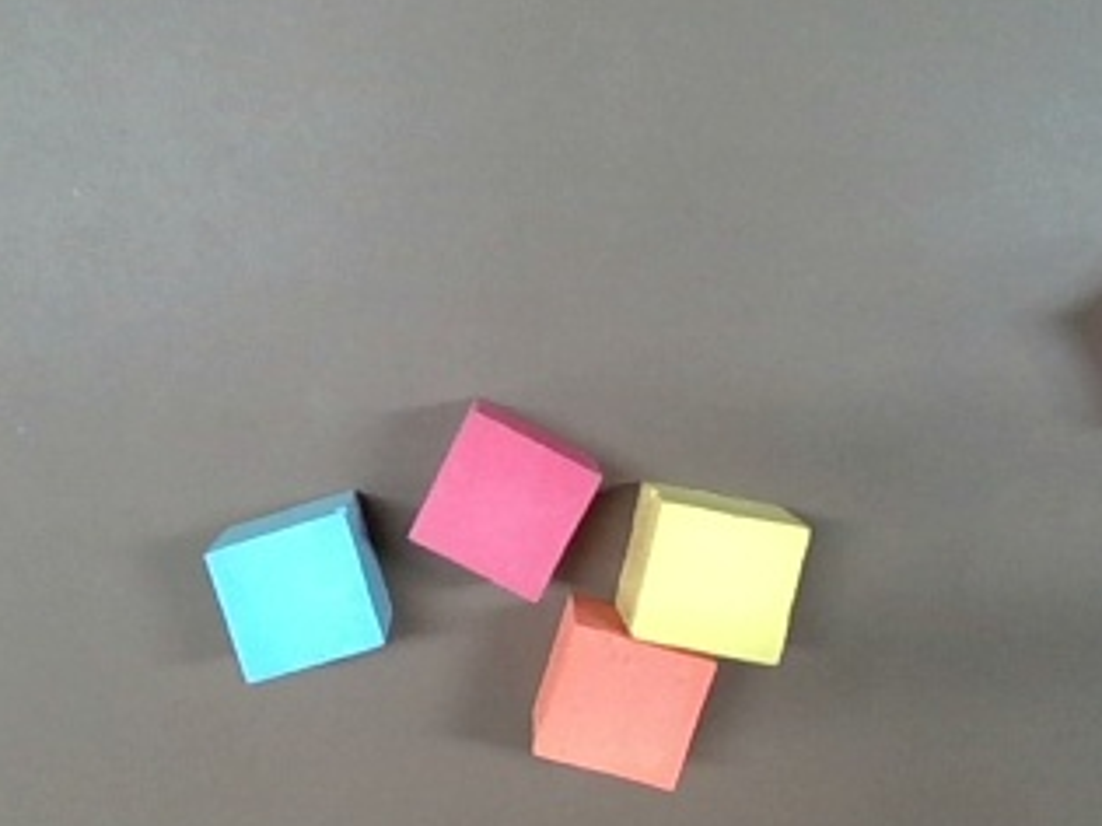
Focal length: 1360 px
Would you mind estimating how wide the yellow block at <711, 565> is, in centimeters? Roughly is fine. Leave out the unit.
7

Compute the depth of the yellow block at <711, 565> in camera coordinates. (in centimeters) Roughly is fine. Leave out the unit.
56

